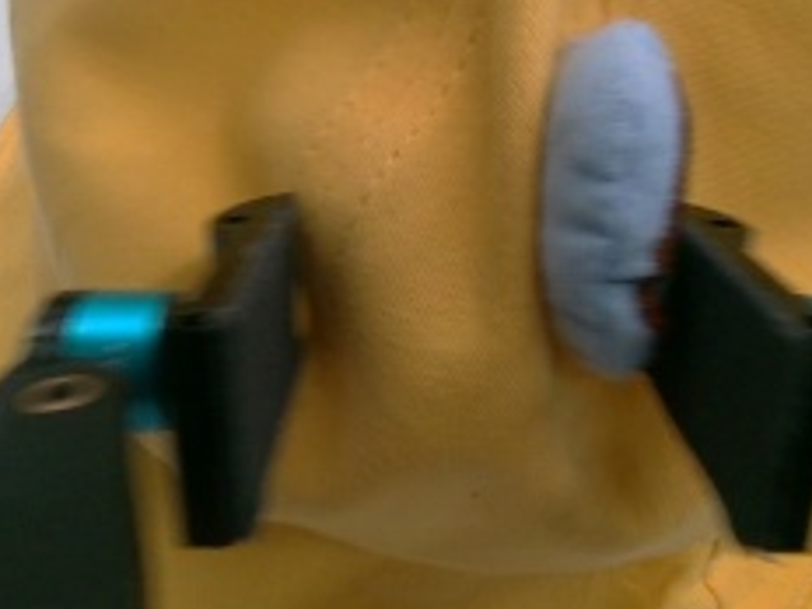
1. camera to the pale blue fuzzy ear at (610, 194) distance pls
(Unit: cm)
8.0 centimetres.
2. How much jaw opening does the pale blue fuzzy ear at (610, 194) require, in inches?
0.6 inches.
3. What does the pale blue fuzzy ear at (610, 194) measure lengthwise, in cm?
3.9 centimetres.
